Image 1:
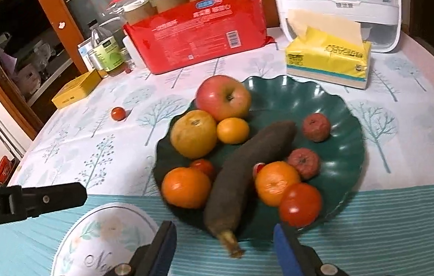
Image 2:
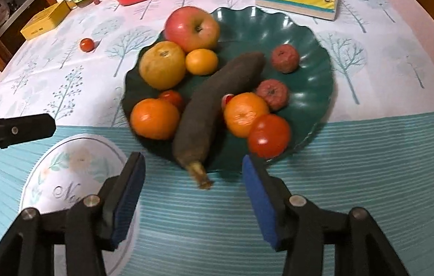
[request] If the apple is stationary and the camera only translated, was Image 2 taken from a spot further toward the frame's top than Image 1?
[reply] no
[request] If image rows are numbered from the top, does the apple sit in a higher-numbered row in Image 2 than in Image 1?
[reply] no
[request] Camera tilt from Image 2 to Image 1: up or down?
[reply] up
